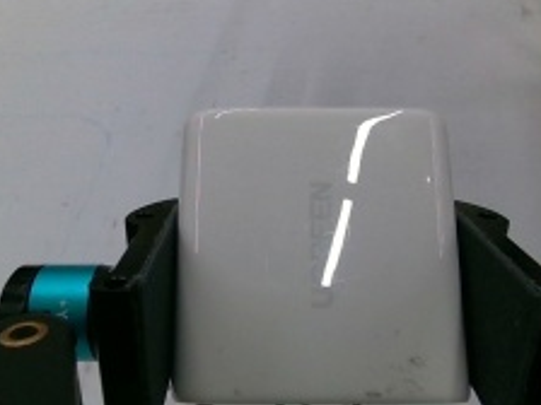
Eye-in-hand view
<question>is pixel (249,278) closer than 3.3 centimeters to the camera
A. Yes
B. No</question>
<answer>B</answer>
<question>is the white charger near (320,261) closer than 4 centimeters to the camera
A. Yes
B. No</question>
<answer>B</answer>
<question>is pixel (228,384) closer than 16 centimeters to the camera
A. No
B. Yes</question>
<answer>B</answer>
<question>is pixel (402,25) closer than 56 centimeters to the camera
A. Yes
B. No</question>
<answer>A</answer>
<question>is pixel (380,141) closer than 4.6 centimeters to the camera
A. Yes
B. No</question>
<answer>B</answer>
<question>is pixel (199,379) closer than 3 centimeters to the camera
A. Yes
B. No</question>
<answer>B</answer>
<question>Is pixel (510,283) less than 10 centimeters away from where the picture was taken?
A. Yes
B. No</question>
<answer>A</answer>
